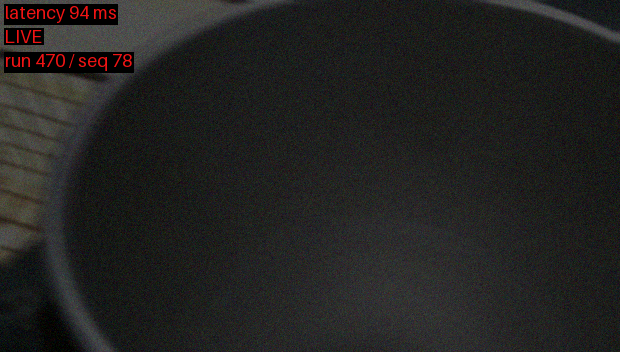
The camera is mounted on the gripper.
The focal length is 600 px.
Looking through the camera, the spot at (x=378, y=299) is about 13.1 cm away.
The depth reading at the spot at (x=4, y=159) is 27.4 cm.
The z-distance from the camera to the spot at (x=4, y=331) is 6.4 cm.
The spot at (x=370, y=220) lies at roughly 12.4 cm from the camera.
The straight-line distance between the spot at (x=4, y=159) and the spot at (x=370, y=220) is 21.3 cm.
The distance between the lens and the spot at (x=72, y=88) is 31.9 cm.
